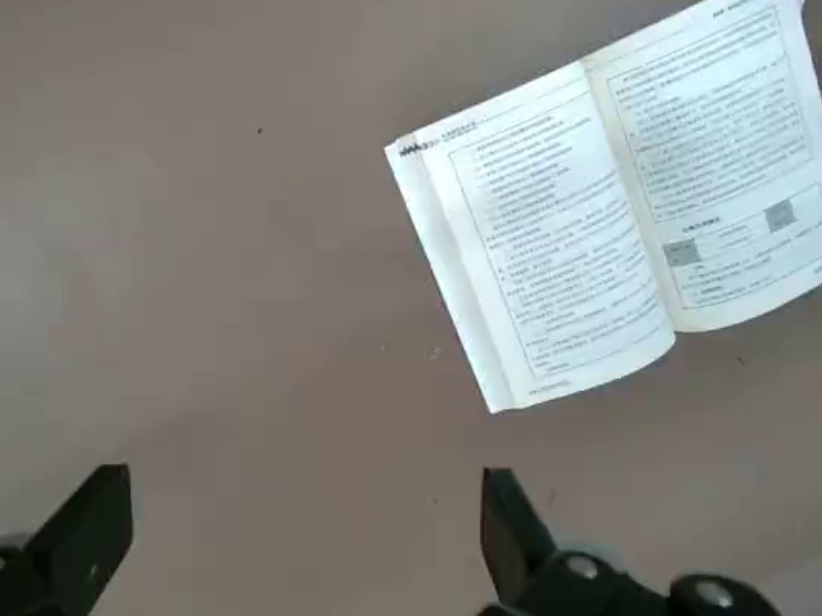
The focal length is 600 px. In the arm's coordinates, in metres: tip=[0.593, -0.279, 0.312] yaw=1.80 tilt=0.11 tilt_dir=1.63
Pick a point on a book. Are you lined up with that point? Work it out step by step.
Book: at (631, 201)
Going straight down, the gripper lands at: (294, 289)
Error right in the picture ~ 0.265 m
Error up in the picture ~ 0.069 m
Picture right, in the arm's axes = (cos(yaw), sin(yaw)) = (cos(1.80), sin(1.80)) = (-0.227, 0.974)
Picture up, in the arm's axes = (-sin(yaw), cos(yaw)) = (-0.974, -0.227)
Move = error right * picture right + error up * picture up = 0.265 * (-0.227, 0.974) + 0.069 * (-0.974, -0.227) = (-0.127, 0.242) m
Goal = tip + move = (0.593, -0.279) + (-0.127, 0.242) = (0.466, -0.037) m
Distance to move = sqrt((-0.127)**2 + 0.242**2) = 0.273 m
Lined up (within 0.02 m)? 0.273 >= 0.02, so no
